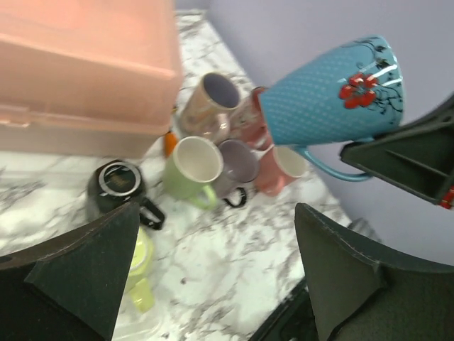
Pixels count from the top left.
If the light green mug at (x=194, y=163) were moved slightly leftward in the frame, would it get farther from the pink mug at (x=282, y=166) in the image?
Yes
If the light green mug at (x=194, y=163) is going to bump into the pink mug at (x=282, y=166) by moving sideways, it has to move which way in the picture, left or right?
Right
